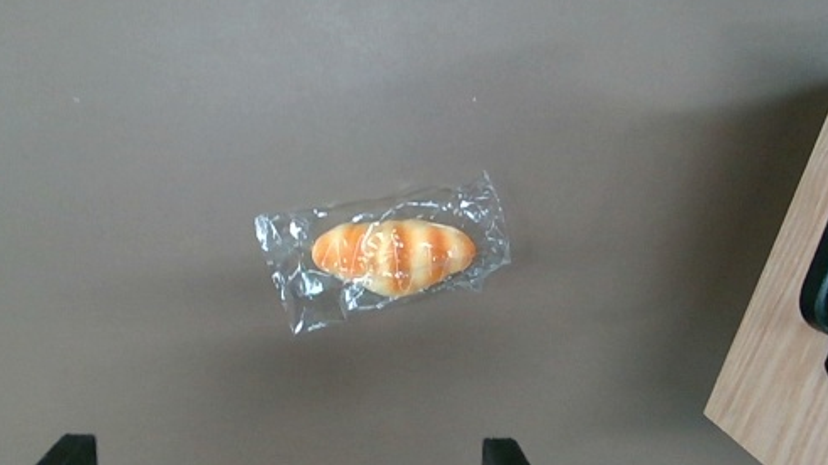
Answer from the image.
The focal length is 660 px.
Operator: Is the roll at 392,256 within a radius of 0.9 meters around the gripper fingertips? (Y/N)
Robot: Y
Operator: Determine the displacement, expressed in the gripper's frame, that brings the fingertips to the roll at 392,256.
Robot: 0.060 meters to the right, 0.047 meters down and 0.351 meters forward
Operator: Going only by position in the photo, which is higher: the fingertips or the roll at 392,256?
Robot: the roll at 392,256
